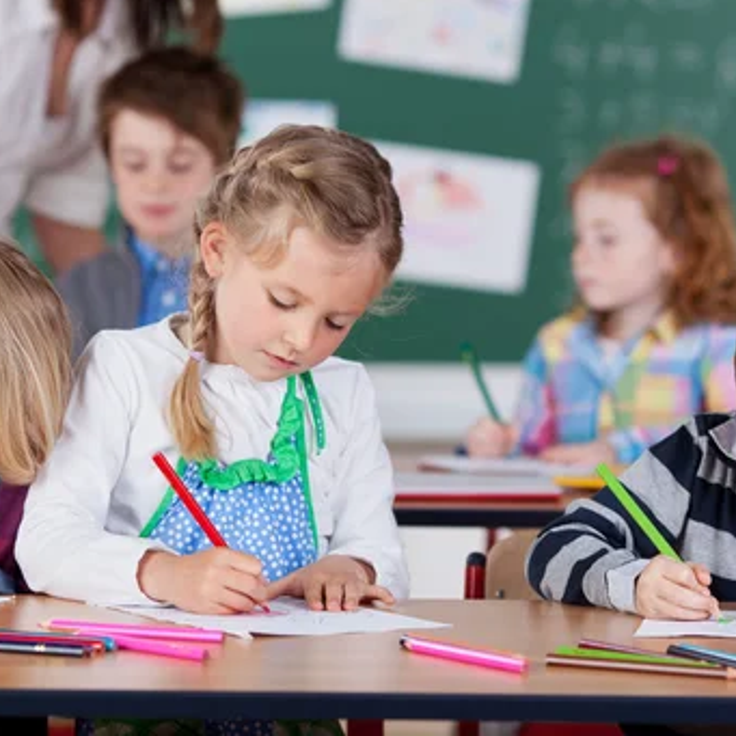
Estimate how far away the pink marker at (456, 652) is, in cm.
338.0
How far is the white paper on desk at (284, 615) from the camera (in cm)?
376.4
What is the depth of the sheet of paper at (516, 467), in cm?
532.9
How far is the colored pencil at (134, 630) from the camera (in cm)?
351.2
